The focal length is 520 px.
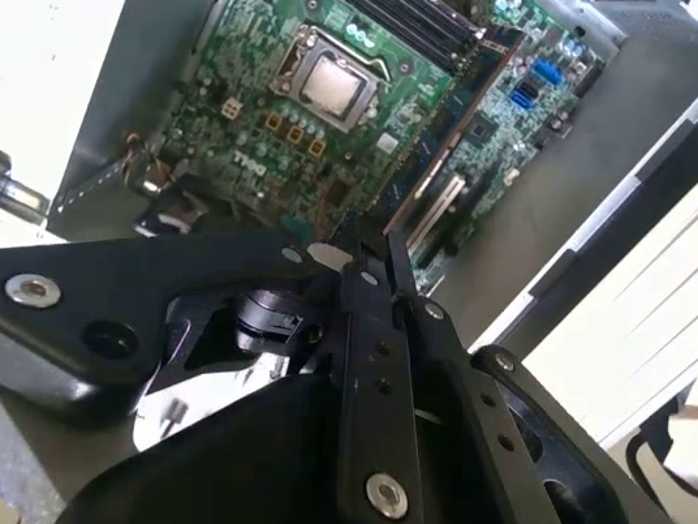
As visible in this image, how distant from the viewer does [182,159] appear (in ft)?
1.281

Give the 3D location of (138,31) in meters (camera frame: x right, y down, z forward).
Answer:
(-0.104, -0.114, 0.256)

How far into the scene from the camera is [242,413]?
0.240 feet

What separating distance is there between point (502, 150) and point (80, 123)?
0.284 m

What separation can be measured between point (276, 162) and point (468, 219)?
0.159 m

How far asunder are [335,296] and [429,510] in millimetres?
53

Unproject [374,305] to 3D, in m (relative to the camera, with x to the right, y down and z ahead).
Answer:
(0.006, 0.009, 0.112)

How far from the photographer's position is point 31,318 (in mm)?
66

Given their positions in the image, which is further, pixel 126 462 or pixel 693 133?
pixel 693 133

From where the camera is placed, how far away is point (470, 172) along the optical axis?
0.399 m

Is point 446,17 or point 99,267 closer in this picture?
point 99,267

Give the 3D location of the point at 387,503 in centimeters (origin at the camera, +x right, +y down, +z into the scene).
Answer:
(0.5, 2.9, 6.1)

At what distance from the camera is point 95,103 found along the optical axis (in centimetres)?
25.2

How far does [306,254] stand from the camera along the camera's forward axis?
0.116m

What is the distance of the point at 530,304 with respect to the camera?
0.276 m

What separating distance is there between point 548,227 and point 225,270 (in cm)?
27.9

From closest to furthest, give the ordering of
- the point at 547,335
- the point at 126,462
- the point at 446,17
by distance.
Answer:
the point at 126,462 → the point at 547,335 → the point at 446,17

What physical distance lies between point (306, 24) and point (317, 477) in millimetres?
345

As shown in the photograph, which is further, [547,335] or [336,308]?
[547,335]

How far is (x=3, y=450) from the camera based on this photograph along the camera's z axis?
6.5 centimetres

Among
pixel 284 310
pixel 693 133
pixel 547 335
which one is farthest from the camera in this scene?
pixel 547 335

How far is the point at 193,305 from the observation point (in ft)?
0.291

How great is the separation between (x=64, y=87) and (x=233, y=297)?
199mm
